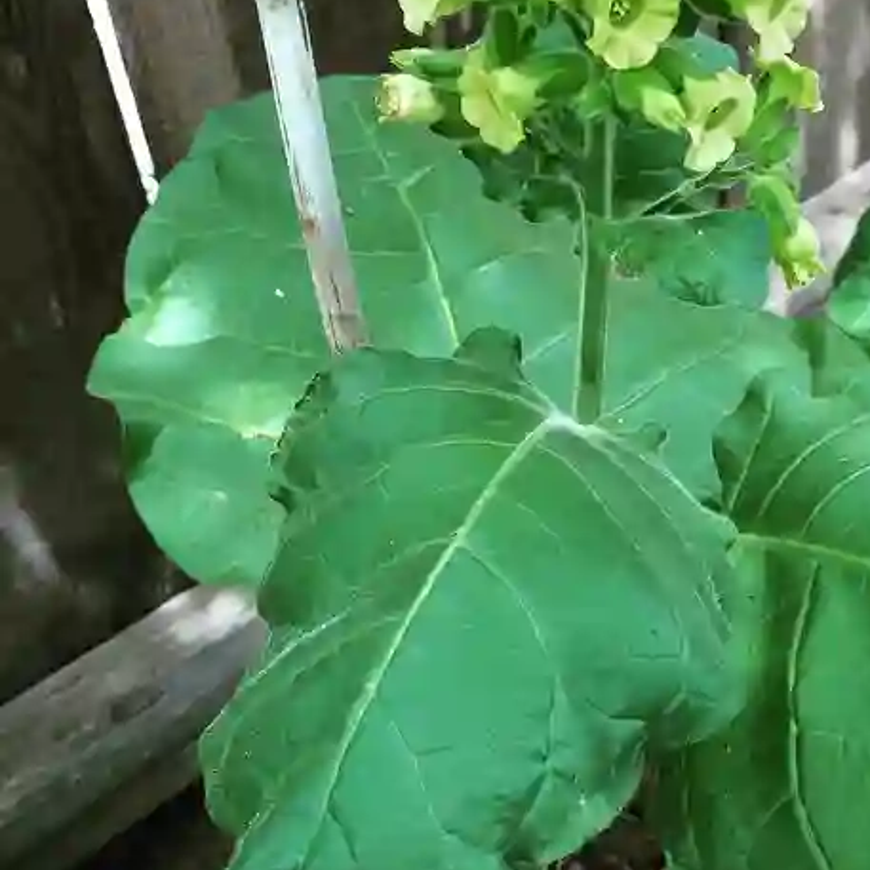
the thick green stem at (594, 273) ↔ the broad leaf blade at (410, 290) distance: 0.162 m
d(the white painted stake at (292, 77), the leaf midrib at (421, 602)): 0.201 m
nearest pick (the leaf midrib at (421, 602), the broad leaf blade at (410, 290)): the leaf midrib
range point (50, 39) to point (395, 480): 0.370 m
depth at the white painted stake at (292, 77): 0.878 m
